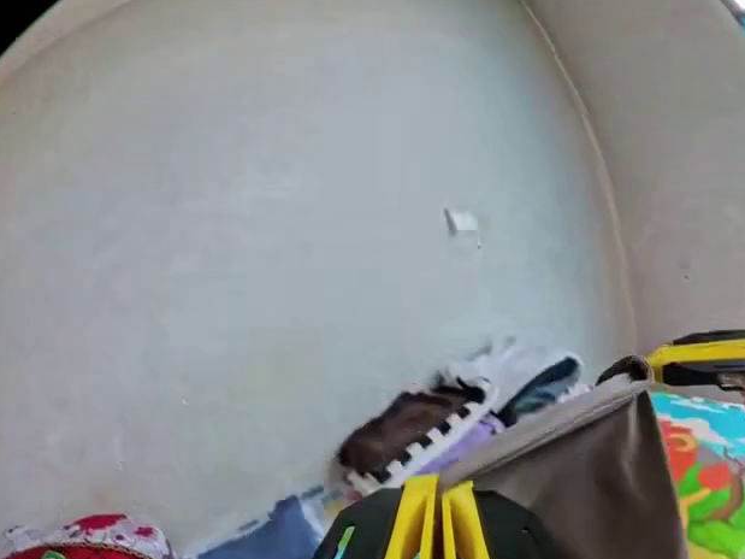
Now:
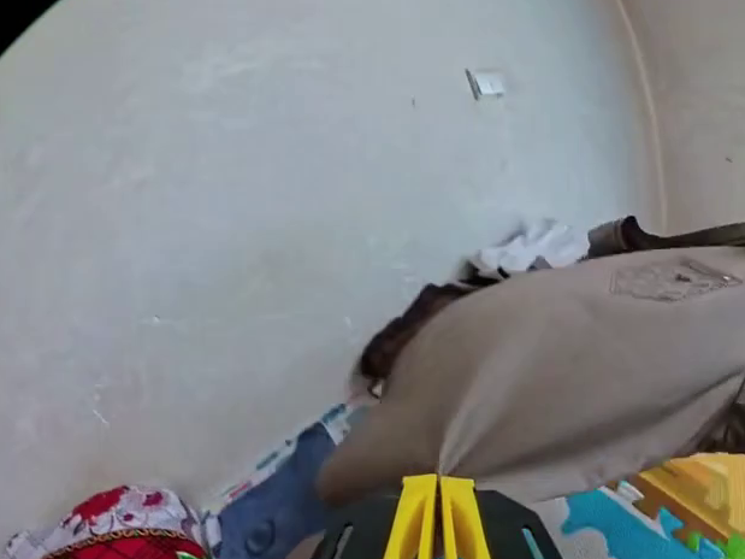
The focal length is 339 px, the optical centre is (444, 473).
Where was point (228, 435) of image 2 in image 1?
[218, 495]
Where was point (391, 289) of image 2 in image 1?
[371, 395]
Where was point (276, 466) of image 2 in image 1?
[254, 530]
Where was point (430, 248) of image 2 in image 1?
[405, 362]
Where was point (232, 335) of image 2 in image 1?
[236, 412]
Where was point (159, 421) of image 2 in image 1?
[164, 469]
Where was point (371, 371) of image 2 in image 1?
[347, 461]
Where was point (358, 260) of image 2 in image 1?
[344, 367]
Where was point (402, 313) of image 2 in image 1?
[379, 415]
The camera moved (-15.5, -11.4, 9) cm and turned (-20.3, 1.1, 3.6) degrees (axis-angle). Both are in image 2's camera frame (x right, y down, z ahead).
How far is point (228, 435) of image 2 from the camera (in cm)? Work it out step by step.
Same point in image 1: (218, 495)
Lens distortion: too large to triangulate
Estimated depth ≈ 84.6 cm
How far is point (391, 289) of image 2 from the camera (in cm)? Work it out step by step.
Same point in image 1: (371, 395)
Lens distortion: too large to triangulate
Estimated depth ≈ 89.9 cm
